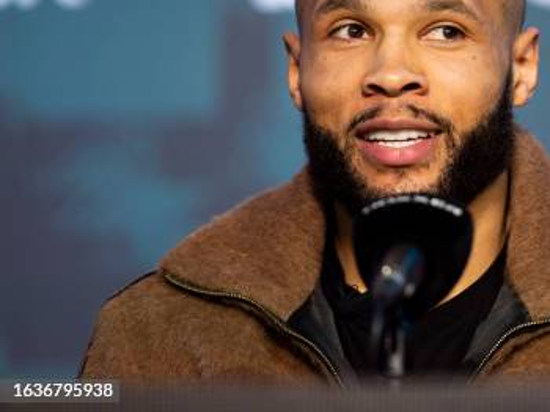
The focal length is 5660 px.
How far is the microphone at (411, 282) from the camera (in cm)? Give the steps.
Edges: (401, 194), (401, 377)
Real size across the line of sight ~ 10.3 cm
Size in the image = 377 - 194 = 183 px
Depth = focal length * real size / size in the image = 5660 * 10.3 / 183 = 318.6 cm
